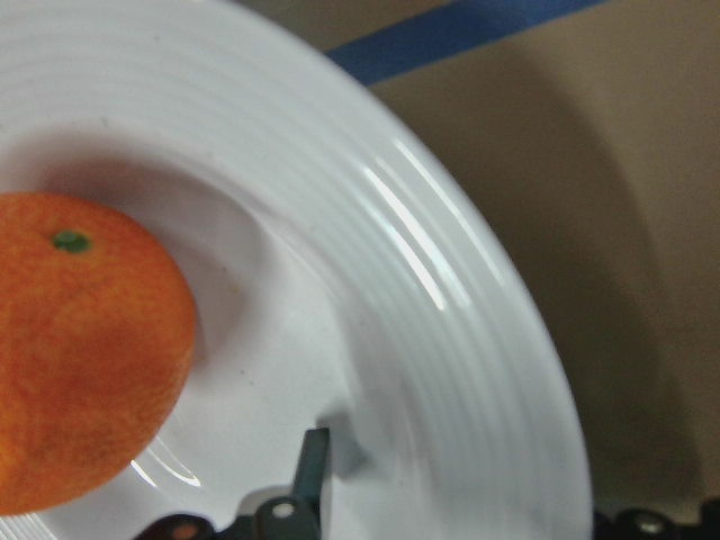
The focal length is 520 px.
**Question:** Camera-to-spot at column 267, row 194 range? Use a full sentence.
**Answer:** The picture puts the spot at column 267, row 194 at a depth of 4.1 in.

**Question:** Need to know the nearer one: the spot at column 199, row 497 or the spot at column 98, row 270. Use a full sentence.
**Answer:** Comparing how far the spot at column 199, row 497 and the spot at column 98, row 270 are from the camera, the nearer is the spot at column 98, row 270.

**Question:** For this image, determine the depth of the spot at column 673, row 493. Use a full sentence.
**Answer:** Measured from the camera, the spot at column 673, row 493 is 4.7 in away.

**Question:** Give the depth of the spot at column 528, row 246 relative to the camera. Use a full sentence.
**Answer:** The depth of the spot at column 528, row 246 is 4.5 in.

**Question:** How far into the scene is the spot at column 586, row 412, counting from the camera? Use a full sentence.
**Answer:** The distance from the camera to the spot at column 586, row 412 is 4.8 in.

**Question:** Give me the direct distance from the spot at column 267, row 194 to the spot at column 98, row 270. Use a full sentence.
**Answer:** The segment joining the spot at column 267, row 194 and the spot at column 98, row 270 has a length of 1.7 in.

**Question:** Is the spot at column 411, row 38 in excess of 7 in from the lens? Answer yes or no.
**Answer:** No.

